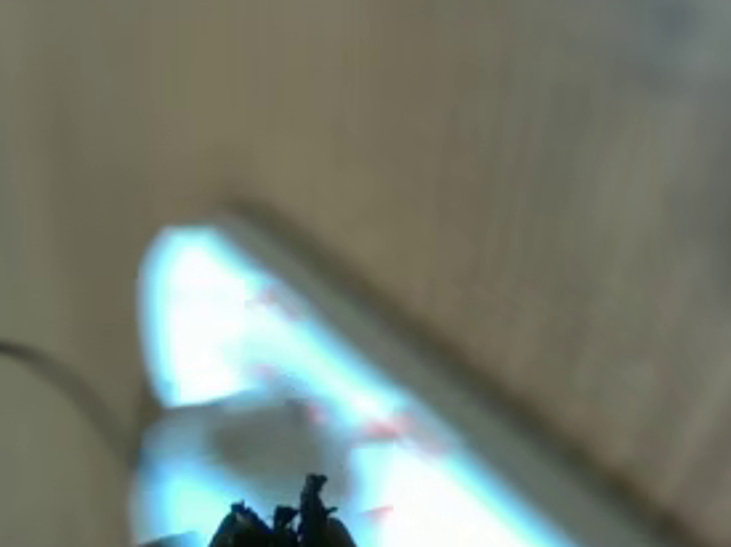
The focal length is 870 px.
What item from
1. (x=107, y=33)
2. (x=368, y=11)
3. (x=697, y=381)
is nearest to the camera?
(x=697, y=381)

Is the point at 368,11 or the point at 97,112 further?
the point at 97,112

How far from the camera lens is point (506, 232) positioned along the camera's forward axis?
193 millimetres

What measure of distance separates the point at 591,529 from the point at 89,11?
1.010 feet

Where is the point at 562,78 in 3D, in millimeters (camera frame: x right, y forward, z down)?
(38, 171, -38)

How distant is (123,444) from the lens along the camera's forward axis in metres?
0.506

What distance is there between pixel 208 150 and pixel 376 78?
10.8 cm

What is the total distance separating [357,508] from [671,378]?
0.085 meters

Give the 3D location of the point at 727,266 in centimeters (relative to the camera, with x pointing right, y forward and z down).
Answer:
(6.2, 15.4, -0.1)

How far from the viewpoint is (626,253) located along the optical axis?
17.0 cm

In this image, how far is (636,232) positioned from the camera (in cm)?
16.6

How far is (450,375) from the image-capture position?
0.211 meters

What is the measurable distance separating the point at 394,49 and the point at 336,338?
7.4 centimetres

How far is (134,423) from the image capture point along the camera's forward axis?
0.473 metres

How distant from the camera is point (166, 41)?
1.031 feet

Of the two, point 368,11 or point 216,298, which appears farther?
point 216,298

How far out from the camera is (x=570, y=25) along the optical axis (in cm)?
16.6

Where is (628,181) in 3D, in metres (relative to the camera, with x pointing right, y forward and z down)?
(0.049, 0.165, -0.017)

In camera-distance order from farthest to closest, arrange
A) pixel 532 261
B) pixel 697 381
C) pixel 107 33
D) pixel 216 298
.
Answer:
pixel 107 33 > pixel 216 298 > pixel 532 261 > pixel 697 381

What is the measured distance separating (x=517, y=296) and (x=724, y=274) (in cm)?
5.0

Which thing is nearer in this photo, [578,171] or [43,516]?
[578,171]

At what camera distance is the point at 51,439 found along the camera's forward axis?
61.1 centimetres

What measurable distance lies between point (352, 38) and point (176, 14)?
0.353ft
